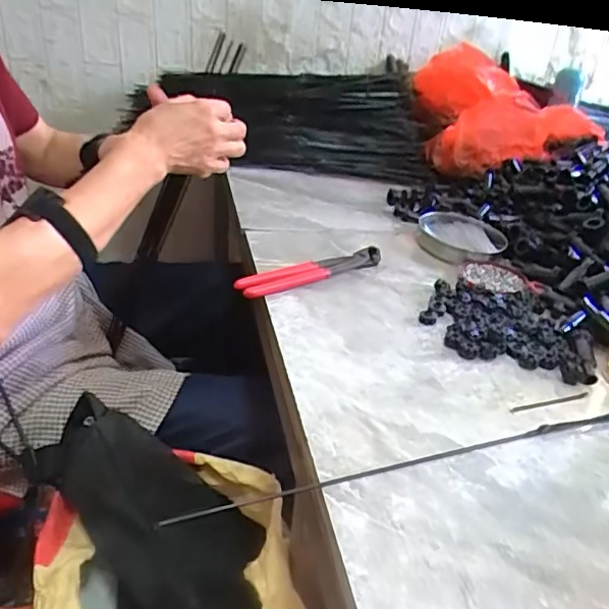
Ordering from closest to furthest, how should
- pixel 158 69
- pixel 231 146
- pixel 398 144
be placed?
pixel 231 146, pixel 398 144, pixel 158 69

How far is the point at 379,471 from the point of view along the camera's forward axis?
1.375 feet

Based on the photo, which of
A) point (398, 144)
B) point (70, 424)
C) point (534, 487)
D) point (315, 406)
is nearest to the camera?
point (534, 487)

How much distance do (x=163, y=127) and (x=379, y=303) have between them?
298 mm

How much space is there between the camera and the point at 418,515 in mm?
389

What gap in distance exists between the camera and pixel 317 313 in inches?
24.08

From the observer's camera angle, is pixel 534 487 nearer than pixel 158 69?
Yes

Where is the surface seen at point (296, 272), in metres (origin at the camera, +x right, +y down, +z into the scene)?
(-0.009, -0.037, 0.662)

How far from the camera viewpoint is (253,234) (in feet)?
2.482

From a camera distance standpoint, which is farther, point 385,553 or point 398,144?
point 398,144

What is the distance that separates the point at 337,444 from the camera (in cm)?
44.2

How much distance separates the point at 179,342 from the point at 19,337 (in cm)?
24.8

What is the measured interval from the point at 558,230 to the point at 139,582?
0.647 metres

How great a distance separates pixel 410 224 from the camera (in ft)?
2.820

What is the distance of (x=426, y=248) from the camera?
2.600 feet

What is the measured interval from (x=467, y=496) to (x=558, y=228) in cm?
47.8

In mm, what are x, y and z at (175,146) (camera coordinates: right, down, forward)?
(-138, -170, 612)

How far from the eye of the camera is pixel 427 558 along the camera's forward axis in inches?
14.14

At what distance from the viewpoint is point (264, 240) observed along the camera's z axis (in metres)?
0.749

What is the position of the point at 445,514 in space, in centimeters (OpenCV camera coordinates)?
(9.7, 14.4, 39.3)

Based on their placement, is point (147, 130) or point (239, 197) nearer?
point (147, 130)

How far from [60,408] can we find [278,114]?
0.684 meters

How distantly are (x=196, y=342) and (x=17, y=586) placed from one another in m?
0.627
